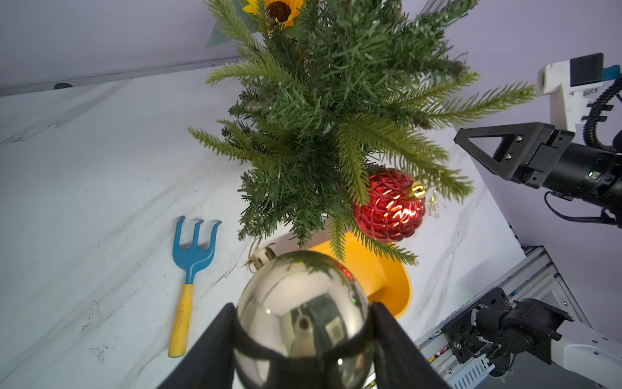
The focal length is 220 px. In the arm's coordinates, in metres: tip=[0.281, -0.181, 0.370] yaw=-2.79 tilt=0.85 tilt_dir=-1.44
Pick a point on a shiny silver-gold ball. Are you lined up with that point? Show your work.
Shiny silver-gold ball: pixel (303, 305)
Spot straight below the gripper: (306, 315)
Offset right in the picture ≈ -0.008 m
Offset up in the picture ≈ 0.006 m
Picture right, in the arm's axes = (cos(yaw), sin(yaw)) = (cos(-2.79), sin(-2.79)) = (-0.939, -0.344)
Picture up, in the arm's axes = (-sin(yaw), cos(yaw)) = (0.344, -0.939)
Move = offset right · picture right + offset up · picture up = -0.008 · (-0.939, -0.344) + 0.006 · (0.344, -0.939) = (0.010, -0.003) m
Goal = tip + move = (0.281, -0.181) + (0.010, -0.003) = (0.291, -0.184) m
Distance to move = √(0.010² + (-0.003)²) = 0.010 m
Lined up (within 0.02 m)? 0.010 < 0.02, so yes
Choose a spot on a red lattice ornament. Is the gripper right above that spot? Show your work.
Red lattice ornament: pixel (389, 219)
Spot straight below the gripper: (306, 315)
Offset right in the picture ≈ 0.071 m
Offset up in the picture ≈ 0.052 m
Picture right, in the arm's axes = (cos(yaw), sin(yaw)) = (cos(-2.79), sin(-2.79)) = (-0.939, -0.344)
Picture up, in the arm's axes = (-sin(yaw), cos(yaw)) = (0.344, -0.939)
Move = offset right · picture right + offset up · picture up = 0.071 · (-0.939, -0.344) + 0.052 · (0.344, -0.939) = (-0.049, -0.073) m
Goal = tip + move = (0.281, -0.181) + (-0.049, -0.073) = (0.232, -0.254) m
Distance to move = √((-0.049)² + (-0.073)²) = 0.088 m
Lined up (within 0.02 m)? 0.088 ≥ 0.02, so no
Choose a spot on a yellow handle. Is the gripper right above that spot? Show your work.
Yellow handle: pixel (184, 310)
Spot straight below the gripper: (306, 315)
Offset right in the picture ≈ -0.127 m
Offset up in the picture ≈ -0.031 m, after correcting for the viewing angle (in raw pixels, the point is above the landing spot)
Picture right, in the arm's axes = (cos(yaw), sin(yaw)) = (cos(-2.79), sin(-2.79)) = (-0.939, -0.344)
Picture up, in the arm's axes = (-sin(yaw), cos(yaw)) = (0.344, -0.939)
Move = offset right · picture right + offset up · picture up = -0.127 · (-0.939, -0.344) + (-0.031) · (0.344, -0.939) = (0.109, 0.073) m
Goal = tip + move = (0.281, -0.181) + (0.109, 0.073) = (0.390, -0.108) m
Distance to move = √(0.109² + 0.073²) = 0.131 m
Lined up (within 0.02 m)? 0.131 ≥ 0.02, so no
